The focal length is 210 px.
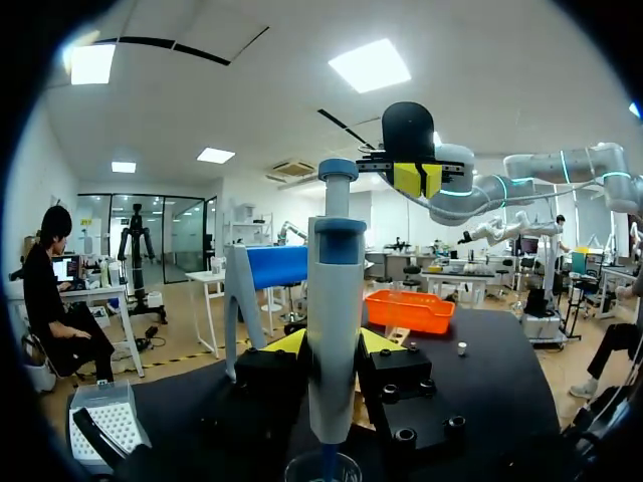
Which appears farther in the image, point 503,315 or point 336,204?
point 503,315

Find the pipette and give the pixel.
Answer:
(337,270)

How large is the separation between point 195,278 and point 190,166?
3229mm

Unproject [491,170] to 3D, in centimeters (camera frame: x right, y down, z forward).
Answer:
(326.9, -165.6, 319.4)

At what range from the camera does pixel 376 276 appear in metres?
5.568

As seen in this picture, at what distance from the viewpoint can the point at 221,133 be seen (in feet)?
8.069

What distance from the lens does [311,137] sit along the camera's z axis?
2.911 metres

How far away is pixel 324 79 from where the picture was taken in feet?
5.262

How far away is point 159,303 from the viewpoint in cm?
213.9

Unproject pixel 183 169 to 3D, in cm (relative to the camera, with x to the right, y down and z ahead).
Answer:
(-314.5, -175.4, 349.1)

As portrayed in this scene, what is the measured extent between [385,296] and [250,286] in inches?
23.65

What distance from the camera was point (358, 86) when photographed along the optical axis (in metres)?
1.633

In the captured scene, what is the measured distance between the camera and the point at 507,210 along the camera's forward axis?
3740 millimetres

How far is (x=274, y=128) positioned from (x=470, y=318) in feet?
9.996

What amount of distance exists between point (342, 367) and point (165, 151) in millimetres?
4188

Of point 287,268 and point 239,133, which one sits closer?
point 287,268

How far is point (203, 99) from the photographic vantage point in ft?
5.296

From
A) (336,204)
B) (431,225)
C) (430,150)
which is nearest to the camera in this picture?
(336,204)
